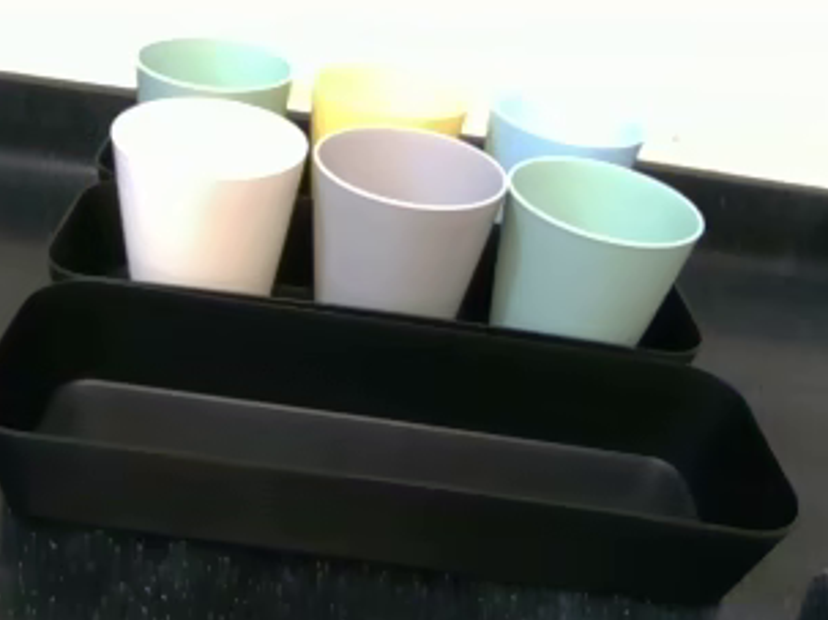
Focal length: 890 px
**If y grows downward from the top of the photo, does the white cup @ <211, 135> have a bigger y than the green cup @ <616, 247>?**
no

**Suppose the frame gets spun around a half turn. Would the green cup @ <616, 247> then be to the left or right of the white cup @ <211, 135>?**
left

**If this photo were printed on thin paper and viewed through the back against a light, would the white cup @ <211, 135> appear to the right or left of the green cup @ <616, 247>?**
right

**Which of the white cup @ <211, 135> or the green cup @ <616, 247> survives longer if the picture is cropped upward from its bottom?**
the white cup

